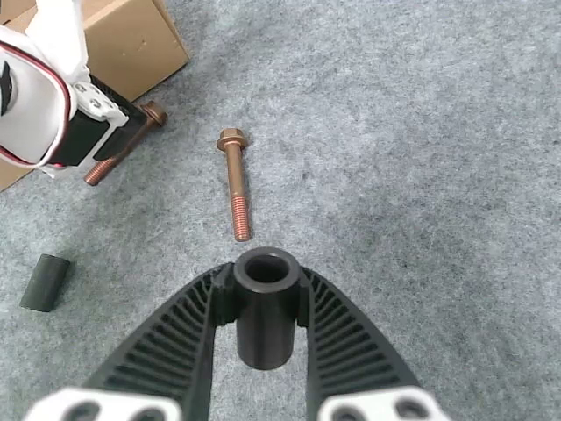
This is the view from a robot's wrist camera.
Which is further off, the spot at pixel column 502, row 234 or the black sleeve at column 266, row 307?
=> The spot at pixel column 502, row 234
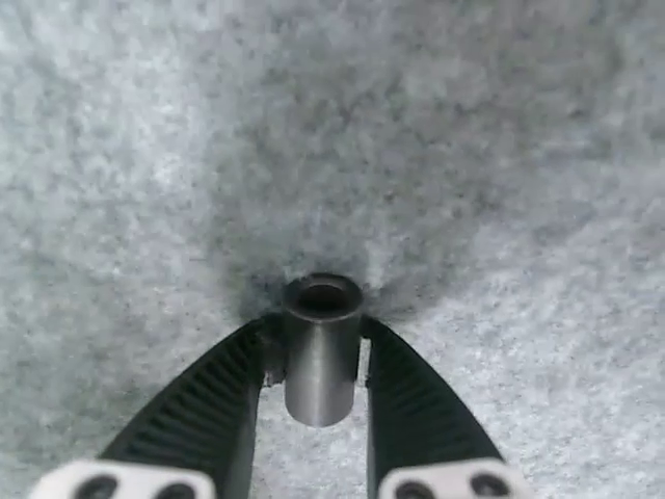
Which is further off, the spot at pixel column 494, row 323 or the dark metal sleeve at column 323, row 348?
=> The spot at pixel column 494, row 323
